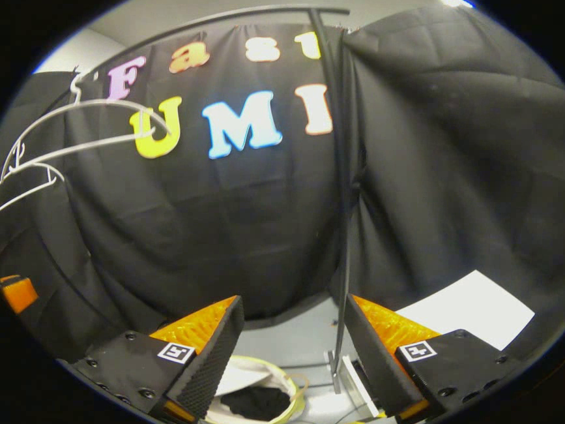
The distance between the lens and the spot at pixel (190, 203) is 879 mm.
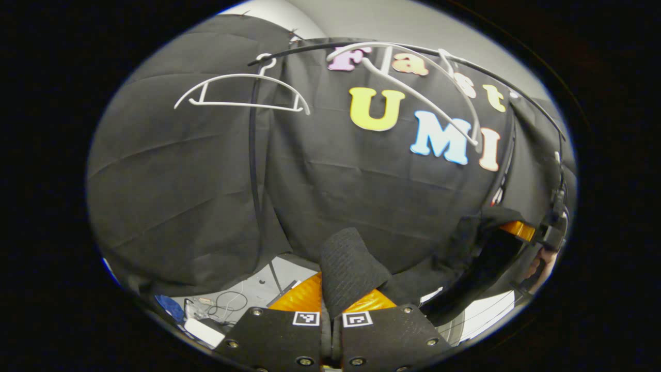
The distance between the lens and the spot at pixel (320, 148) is 927 mm.
